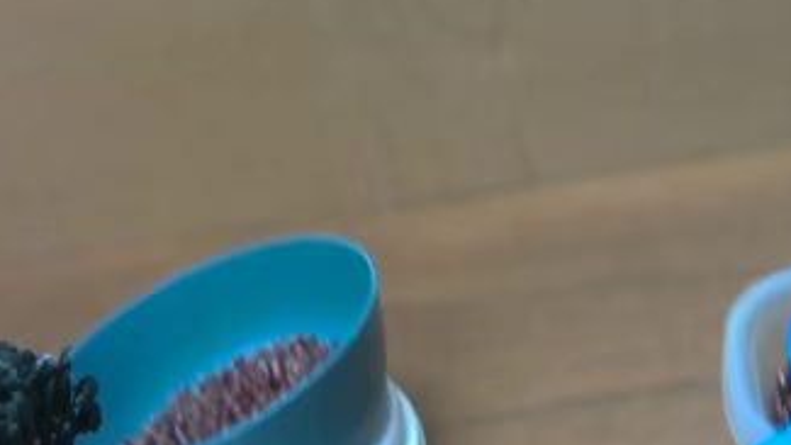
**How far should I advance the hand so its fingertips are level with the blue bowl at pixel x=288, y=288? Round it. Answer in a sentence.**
The blue bowl at pixel x=288, y=288 lies ahead of the gripper tips, along the gripper axis, by 0.28 m.

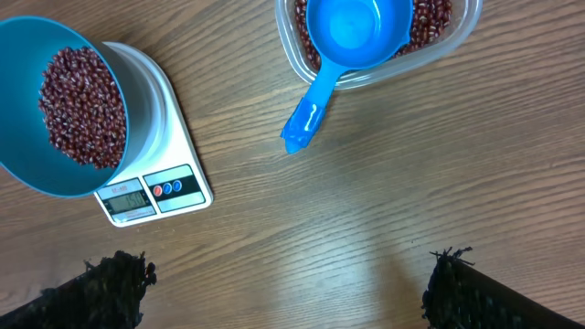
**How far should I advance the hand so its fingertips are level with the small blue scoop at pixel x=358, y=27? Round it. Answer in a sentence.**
The small blue scoop at pixel x=358, y=27 lies ahead of the gripper tips, along the gripper axis, by 0.22 m.

